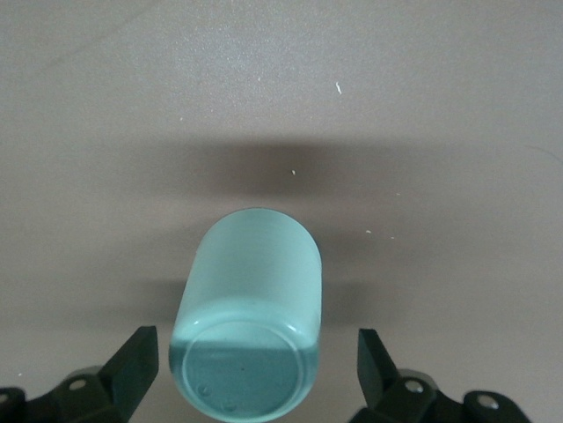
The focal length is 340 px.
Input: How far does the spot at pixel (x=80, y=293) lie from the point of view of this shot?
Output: 20.4 centimetres
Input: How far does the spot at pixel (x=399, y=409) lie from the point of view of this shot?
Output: 9.5 centimetres
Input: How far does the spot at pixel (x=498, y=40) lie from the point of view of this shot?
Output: 16.5 centimetres
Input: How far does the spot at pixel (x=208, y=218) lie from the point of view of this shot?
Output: 19.1 centimetres
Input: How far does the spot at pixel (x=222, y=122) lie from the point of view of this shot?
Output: 17.6 centimetres
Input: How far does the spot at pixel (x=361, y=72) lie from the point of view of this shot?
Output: 16.9 centimetres
